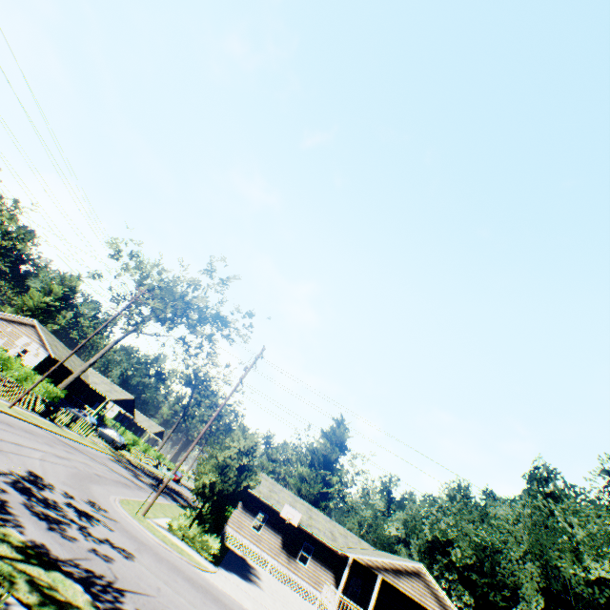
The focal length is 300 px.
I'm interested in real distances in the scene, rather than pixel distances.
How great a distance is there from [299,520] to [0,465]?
25.2 metres

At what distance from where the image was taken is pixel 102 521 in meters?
11.9

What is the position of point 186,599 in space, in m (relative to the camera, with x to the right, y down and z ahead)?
(-3.98, 9.90, 10.23)

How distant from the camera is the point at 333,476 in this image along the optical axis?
141ft

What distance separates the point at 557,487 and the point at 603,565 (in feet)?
25.5

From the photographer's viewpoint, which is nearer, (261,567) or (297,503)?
(261,567)

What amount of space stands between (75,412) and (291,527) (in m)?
30.4

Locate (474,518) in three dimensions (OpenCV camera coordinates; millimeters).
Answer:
(28878, 36362, 52062)

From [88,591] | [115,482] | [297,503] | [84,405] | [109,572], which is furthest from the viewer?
[84,405]

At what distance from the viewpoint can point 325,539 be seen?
27.7 meters

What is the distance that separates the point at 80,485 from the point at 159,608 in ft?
29.3

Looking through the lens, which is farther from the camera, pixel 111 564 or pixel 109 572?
pixel 111 564

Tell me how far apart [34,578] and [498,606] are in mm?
56213

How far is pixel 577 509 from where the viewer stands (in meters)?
25.1

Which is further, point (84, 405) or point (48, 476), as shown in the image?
point (84, 405)

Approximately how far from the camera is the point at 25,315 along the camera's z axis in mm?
73125

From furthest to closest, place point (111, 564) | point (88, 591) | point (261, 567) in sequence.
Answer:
1. point (261, 567)
2. point (111, 564)
3. point (88, 591)

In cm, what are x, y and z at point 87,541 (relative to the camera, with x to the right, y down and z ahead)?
(-675, 734, 945)

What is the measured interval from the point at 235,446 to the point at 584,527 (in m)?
29.8

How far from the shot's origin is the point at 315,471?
4194 centimetres

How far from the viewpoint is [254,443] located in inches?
766

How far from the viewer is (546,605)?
86.5 ft

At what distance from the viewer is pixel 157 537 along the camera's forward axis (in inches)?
573
